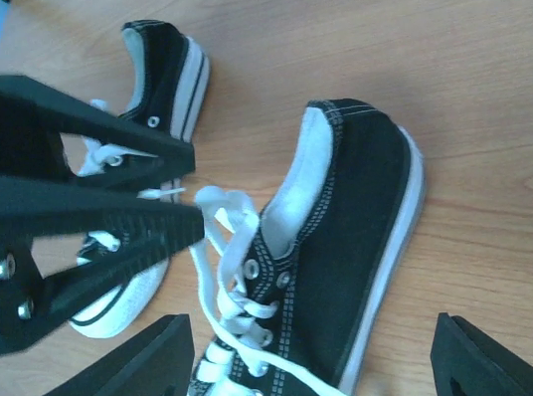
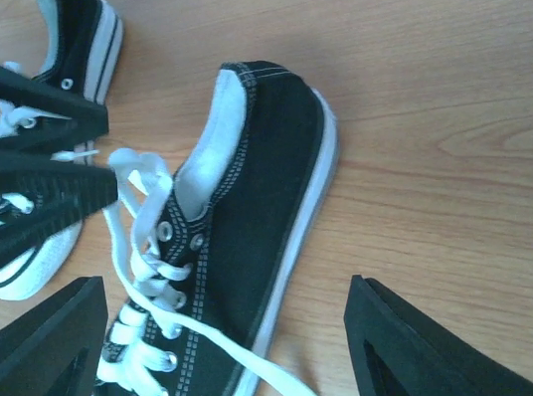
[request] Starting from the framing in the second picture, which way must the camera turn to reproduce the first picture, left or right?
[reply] left
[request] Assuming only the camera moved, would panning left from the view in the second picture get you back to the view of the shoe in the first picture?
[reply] yes
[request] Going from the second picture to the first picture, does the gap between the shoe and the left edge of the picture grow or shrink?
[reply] grow
